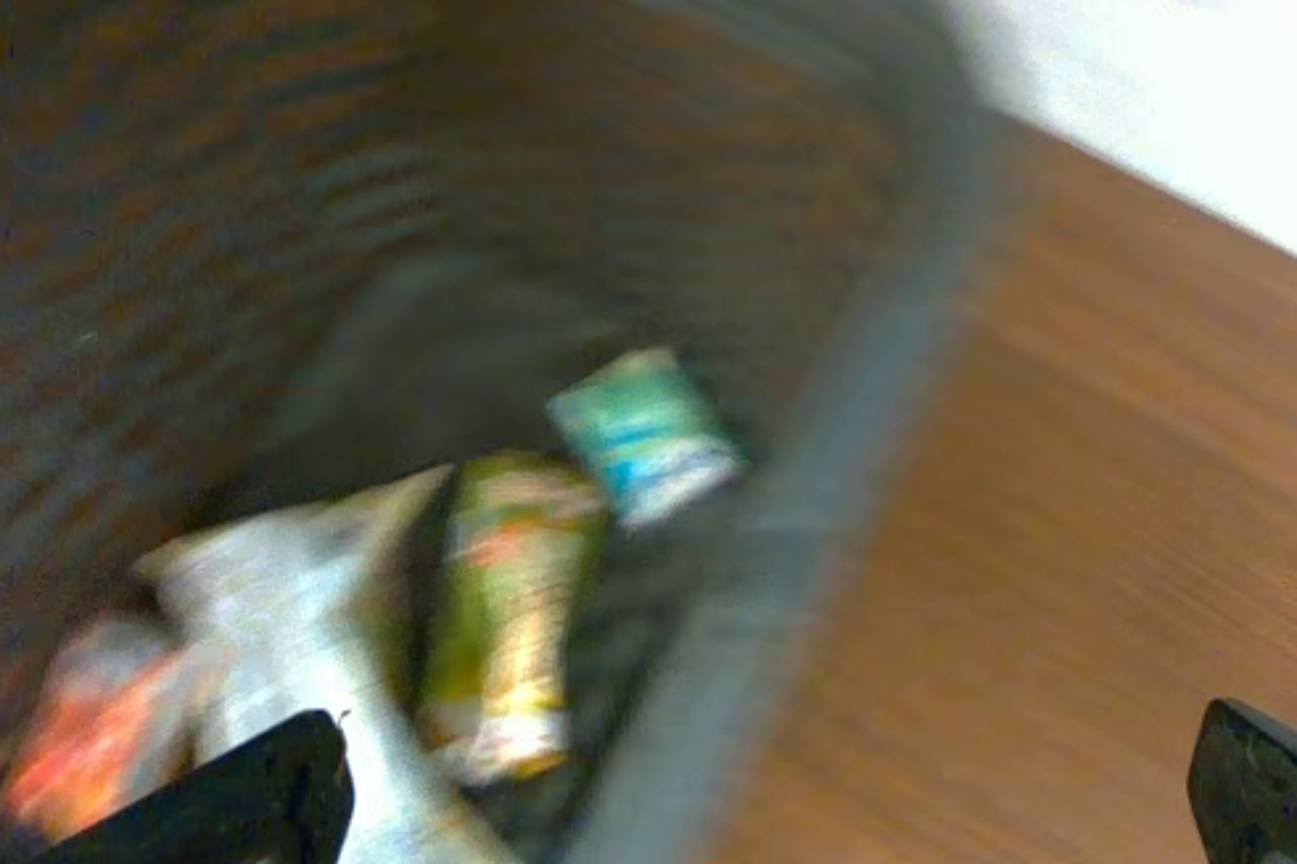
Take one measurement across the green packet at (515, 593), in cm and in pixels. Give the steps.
True span: about 14.2 cm
Endpoints: (483, 783), (538, 458)
Span in the image = sqrt((538 - 483)^2 + (783 - 458)^2) = 330 px
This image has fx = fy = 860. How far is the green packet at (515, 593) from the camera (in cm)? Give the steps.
Distance = focal length * true span / span in the image = 860 * 14.2 / 330 = 37.0 cm
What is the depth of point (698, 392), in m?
0.48
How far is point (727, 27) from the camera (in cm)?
56.3
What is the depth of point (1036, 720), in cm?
43.8
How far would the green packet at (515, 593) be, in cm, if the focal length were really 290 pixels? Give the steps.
Distance = focal length * true span / span in the image = 290 * 14.2 / 330 = 12.5 cm
